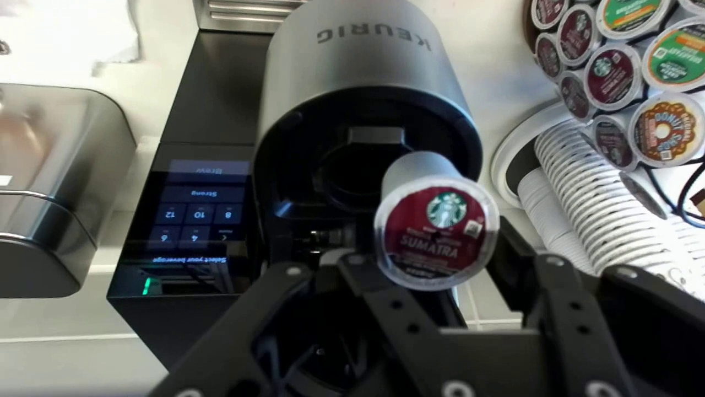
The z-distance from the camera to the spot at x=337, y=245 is 9.8 inches.
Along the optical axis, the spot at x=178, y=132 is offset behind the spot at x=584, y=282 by 7.3 inches.
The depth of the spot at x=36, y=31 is 16.8 inches.
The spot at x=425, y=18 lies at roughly 9.0 inches from the camera.
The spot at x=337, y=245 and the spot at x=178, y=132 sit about 6.3 inches from each other.
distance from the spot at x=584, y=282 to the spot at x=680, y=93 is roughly 8.9 inches
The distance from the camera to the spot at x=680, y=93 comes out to 10.6 inches.
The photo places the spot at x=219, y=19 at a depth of 15.6 inches.
